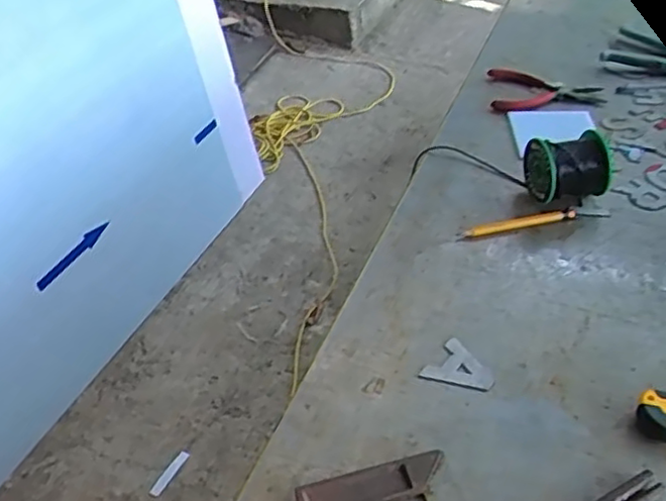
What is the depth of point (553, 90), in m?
0.970
